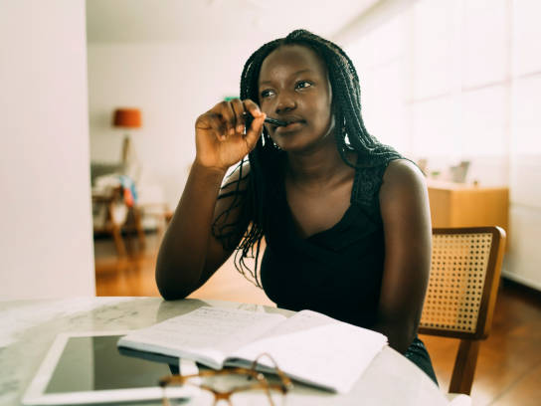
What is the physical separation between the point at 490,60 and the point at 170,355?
11.6 feet

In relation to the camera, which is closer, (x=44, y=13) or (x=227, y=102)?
(x=227, y=102)

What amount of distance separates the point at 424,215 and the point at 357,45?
18.5 ft

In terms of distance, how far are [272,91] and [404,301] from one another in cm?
57

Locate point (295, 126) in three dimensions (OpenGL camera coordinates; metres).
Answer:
(0.06, 0.18, -1.00)

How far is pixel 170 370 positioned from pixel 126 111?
581 cm

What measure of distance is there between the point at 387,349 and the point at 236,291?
8.53 feet

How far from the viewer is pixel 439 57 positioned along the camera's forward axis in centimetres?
409

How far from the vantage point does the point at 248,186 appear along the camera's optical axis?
117 cm

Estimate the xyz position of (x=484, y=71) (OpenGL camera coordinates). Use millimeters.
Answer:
(1716, 1055, -3331)

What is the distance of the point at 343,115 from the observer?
1.08 metres

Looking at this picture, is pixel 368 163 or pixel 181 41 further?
pixel 181 41

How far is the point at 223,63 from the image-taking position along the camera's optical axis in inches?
257

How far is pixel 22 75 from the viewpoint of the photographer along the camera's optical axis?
1.43m

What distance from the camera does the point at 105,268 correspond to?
12.4ft

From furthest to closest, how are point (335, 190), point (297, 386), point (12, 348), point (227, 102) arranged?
point (335, 190)
point (227, 102)
point (12, 348)
point (297, 386)

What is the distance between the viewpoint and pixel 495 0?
3.16m

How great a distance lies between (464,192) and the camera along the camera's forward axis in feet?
9.80

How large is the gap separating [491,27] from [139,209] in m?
4.31

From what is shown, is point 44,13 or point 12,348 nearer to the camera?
point 12,348

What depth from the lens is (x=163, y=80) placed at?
6250 millimetres

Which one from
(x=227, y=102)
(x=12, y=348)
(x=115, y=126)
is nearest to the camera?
(x=12, y=348)

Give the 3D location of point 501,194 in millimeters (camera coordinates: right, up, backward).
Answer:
(1709, 63, -3071)
